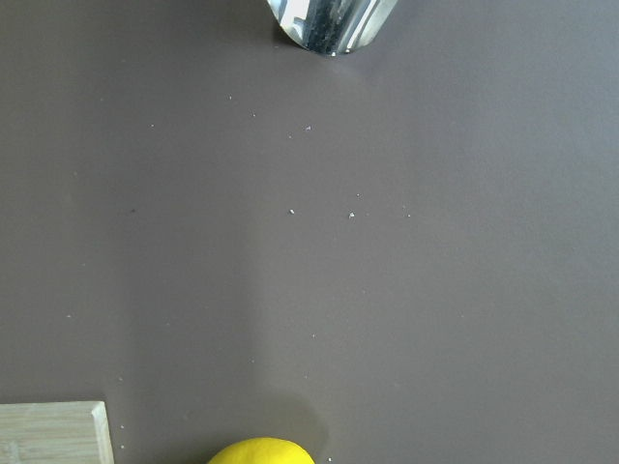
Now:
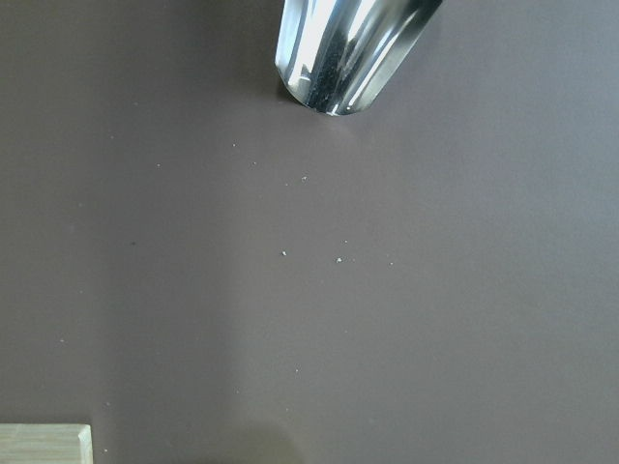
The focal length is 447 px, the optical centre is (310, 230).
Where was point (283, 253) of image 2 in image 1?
[291, 212]
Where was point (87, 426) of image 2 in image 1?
[101, 403]
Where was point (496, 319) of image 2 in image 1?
[527, 270]
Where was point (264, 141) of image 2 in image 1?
[262, 91]
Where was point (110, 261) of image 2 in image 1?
[111, 230]
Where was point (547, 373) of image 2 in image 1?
[587, 326]
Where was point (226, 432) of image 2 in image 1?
[244, 403]
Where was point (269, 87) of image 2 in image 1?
[264, 31]
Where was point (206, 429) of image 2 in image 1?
[223, 401]
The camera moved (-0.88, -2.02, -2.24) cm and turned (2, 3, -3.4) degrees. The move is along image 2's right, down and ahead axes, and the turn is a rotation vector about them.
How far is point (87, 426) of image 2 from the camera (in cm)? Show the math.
Same point in image 1: (101, 403)
Lens distortion: small
With the camera's turn undone = (101, 403) rotated by (-2, -3, 3.4) degrees = (58, 412)
Parallax in x = 58 - 87 = -29 px
Pixels from centre = 58 - 310 = -252 px
Depth = (focal length · move right - pixels from centre · move ahead) / parallax = (447 · (-0.88) - (-252) · (-2.24)) / (-29) = (-393.36 - 564.48) / (-29) = -957.84 / (-29) = 33.0 cm
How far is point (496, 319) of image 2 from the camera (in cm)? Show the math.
Same point in image 1: (527, 270)
Lens distortion: small
With the camera's turn undone = (527, 270) rotated by (-2, -3, 3.4) degrees = (496, 297)
Parallax in y = 297 - 319 = -22 px
Pixels from centre = 297 - 230 = 67 px
Depth = (focal length · move down - pixels from centre · move ahead) / parallax = (447 · (-2.02) - 67 · (-2.24)) / (-22) = (-902.94 - (-150.08)) / (-22) = -752.86 / (-22) = 34.2 cm
